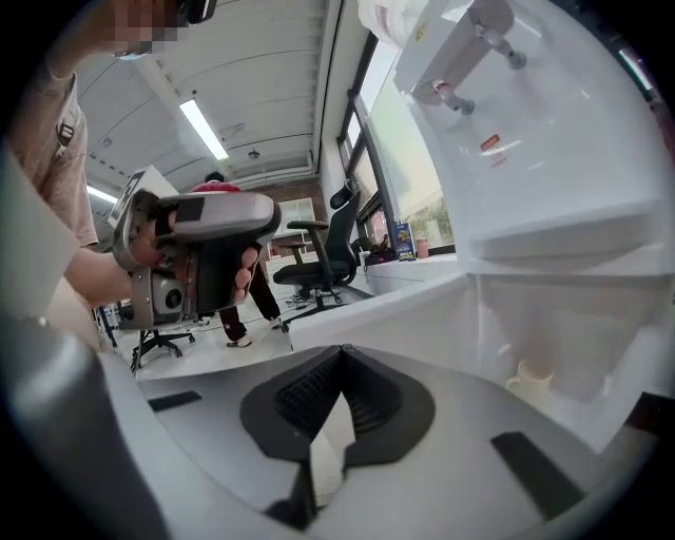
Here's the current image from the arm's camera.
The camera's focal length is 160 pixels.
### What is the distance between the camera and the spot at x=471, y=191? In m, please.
0.187 m.

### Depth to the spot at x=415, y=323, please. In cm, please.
18.2 cm.

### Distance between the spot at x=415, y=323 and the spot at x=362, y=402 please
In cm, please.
13.1 cm.

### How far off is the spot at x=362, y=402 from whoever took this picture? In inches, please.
3.0 in.

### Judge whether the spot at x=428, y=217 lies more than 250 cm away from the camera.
No.

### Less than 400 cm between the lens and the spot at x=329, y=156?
Yes.

